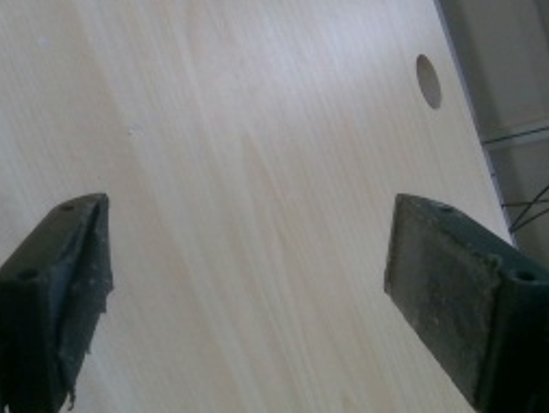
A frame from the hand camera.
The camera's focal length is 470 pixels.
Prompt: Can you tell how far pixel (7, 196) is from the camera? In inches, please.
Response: 5.4 in

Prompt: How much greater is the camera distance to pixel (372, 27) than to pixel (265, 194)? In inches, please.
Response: 4.7 in

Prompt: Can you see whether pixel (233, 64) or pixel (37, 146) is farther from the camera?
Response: pixel (233, 64)

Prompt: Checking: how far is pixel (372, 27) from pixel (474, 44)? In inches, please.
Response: 53.2 in

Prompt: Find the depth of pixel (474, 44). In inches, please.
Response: 60.7 in

